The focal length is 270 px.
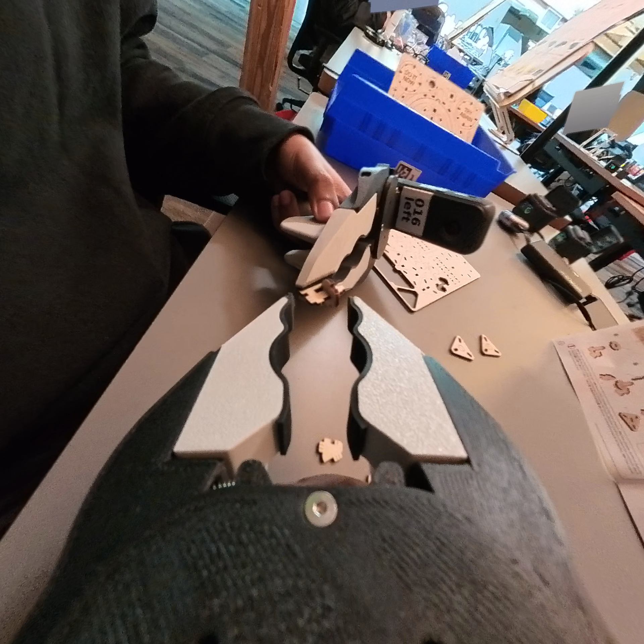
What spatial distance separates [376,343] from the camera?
98 millimetres

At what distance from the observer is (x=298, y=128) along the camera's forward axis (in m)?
0.238

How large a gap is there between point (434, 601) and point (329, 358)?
17.9 cm

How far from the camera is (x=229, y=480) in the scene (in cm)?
6.5

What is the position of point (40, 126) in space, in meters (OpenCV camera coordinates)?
(-0.141, -0.098, 0.135)

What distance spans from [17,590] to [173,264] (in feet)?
0.651

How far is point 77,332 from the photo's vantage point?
14.7 cm

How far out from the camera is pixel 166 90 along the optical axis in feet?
0.795

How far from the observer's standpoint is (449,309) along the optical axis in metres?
0.322

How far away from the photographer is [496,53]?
3890 millimetres

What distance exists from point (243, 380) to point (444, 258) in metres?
0.373

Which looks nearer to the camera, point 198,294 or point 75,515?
point 75,515

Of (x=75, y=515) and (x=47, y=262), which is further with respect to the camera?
(x=47, y=262)

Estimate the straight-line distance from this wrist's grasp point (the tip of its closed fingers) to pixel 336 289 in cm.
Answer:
0.9

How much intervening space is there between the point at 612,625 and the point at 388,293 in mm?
293

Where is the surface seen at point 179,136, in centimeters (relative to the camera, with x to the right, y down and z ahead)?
(-13.0, -16.9, 24.5)

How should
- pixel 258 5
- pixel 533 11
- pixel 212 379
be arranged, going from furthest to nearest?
pixel 533 11, pixel 258 5, pixel 212 379

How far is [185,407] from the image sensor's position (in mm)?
74

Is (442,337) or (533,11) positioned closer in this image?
(442,337)

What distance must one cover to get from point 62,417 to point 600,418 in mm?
475

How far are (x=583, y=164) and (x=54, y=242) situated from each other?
3054 mm

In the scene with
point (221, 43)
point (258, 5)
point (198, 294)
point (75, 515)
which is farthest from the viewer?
point (221, 43)

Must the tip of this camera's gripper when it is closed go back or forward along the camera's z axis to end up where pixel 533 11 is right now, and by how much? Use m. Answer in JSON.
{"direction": "forward", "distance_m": 3.754}

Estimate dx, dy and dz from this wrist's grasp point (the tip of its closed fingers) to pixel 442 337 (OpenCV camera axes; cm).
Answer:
(12.8, 3.1, 13.6)

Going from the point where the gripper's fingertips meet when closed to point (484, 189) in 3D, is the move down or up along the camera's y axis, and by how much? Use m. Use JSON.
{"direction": "up", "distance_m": 0.198}

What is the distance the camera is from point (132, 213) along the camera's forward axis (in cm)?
18.9

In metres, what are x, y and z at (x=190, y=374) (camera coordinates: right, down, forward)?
(-0.041, 0.017, 0.085)
